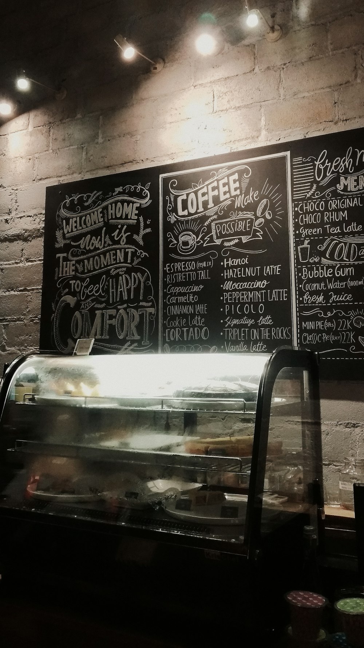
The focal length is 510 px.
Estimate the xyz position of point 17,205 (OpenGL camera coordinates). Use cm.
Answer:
(-116, 84, -359)

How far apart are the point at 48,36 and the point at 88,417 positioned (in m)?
2.85

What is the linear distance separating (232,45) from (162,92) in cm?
49

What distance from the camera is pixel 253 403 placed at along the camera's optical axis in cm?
196

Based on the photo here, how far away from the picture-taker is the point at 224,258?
2809 mm

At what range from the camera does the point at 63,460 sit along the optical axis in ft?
7.37

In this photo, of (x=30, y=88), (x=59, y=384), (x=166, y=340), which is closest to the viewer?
(x=59, y=384)

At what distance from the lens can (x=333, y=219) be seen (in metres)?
2.54

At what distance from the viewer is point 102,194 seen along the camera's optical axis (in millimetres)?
3240

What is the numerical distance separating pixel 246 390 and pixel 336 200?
3.80ft

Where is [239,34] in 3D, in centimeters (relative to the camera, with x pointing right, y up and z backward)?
(33, 166, -292)

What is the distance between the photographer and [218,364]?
2.16 metres

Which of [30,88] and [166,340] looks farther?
[30,88]

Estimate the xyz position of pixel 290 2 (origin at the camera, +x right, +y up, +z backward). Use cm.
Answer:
(60, 177, -279)

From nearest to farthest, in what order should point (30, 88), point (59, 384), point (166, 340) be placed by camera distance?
point (59, 384) < point (166, 340) < point (30, 88)

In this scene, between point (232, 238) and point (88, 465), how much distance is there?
1411 mm

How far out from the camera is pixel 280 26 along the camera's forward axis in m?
2.79

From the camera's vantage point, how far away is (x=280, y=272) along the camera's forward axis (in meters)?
2.64

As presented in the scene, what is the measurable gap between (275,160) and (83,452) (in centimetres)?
177

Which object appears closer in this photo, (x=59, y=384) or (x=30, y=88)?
(x=59, y=384)

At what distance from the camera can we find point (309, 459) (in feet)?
7.20

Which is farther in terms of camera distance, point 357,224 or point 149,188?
point 149,188

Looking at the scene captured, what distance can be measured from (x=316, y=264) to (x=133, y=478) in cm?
136
